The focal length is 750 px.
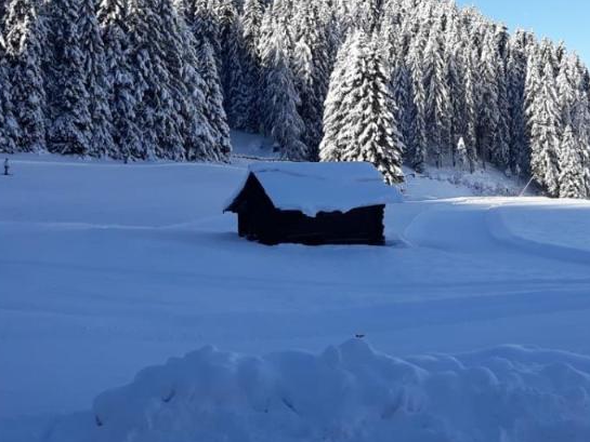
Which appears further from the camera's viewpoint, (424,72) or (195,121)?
(424,72)

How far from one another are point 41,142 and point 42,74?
4.33m

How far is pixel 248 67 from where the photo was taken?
7052cm

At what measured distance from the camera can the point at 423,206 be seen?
4410cm

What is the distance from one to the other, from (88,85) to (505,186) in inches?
1696

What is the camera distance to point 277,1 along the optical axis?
2699 inches

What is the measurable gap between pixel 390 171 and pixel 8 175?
21937mm

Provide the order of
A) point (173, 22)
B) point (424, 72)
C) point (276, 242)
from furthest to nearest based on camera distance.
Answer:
point (424, 72), point (173, 22), point (276, 242)

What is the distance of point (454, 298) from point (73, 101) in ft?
109

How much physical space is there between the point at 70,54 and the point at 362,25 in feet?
122

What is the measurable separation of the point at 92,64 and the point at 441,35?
133 ft

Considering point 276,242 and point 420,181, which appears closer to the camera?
point 276,242

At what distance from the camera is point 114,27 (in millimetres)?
46344

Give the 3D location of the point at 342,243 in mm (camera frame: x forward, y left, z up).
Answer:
(29513, -1890, -818)

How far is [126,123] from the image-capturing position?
153ft

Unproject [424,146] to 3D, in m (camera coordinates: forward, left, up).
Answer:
(69.83, -12.25, 7.13)

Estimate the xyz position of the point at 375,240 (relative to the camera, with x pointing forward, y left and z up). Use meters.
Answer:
(29.92, -3.21, -0.70)

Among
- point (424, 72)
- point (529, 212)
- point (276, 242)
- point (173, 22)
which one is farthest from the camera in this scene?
point (424, 72)

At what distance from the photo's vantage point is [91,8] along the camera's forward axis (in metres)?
46.0

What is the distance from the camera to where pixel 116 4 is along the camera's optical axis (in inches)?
1818

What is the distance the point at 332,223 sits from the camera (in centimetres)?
2960

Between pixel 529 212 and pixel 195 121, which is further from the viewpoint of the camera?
pixel 195 121

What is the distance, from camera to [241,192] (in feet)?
97.5
